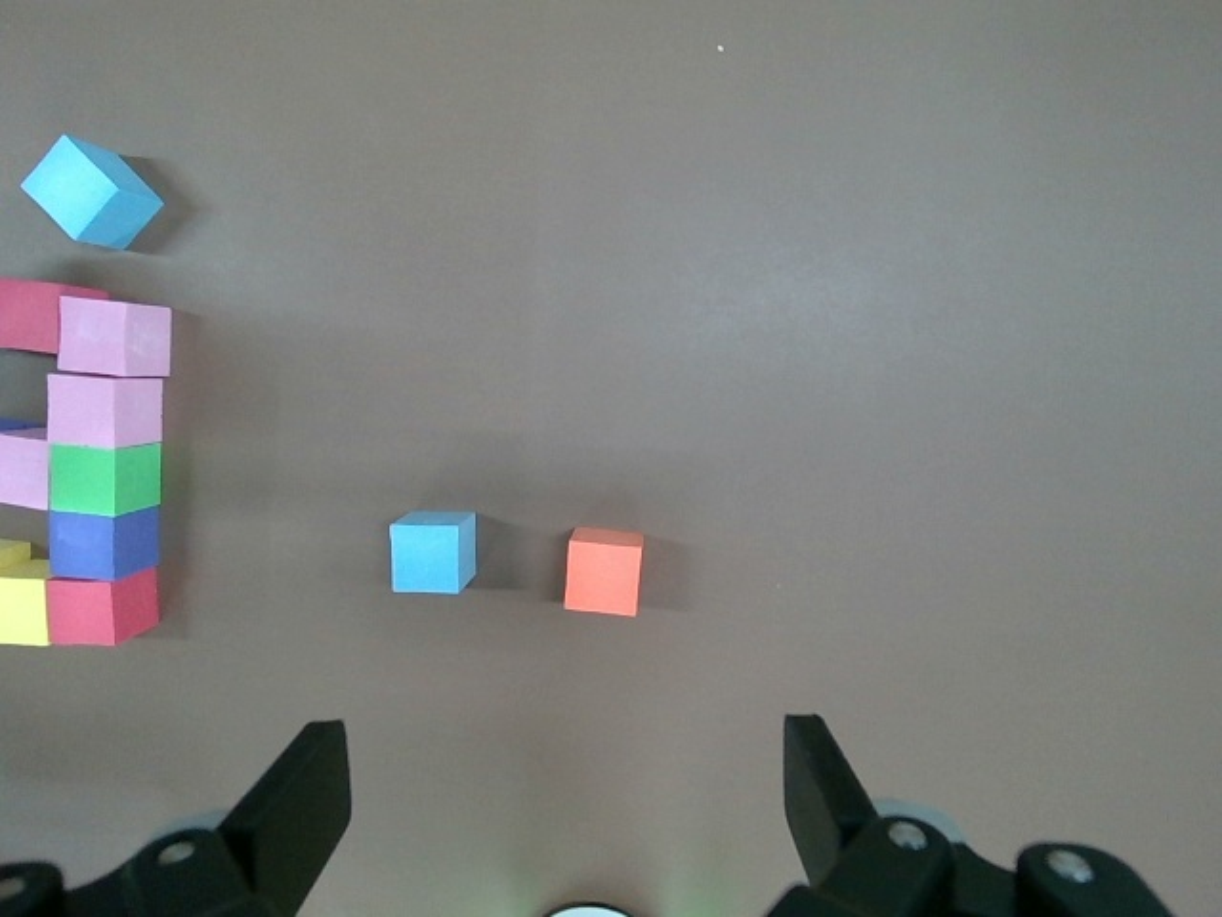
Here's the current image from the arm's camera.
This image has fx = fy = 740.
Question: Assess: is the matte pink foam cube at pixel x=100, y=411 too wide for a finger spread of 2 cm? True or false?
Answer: true

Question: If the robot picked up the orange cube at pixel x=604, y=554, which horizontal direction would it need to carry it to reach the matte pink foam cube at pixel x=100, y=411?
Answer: left

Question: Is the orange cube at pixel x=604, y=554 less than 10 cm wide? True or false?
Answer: true

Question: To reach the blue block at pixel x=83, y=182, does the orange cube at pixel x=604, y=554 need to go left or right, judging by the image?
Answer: left

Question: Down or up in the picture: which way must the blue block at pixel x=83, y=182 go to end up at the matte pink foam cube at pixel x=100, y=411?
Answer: down

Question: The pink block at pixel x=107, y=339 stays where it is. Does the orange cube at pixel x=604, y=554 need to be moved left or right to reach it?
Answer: left

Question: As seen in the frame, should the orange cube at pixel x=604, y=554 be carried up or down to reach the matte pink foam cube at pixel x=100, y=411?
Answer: up

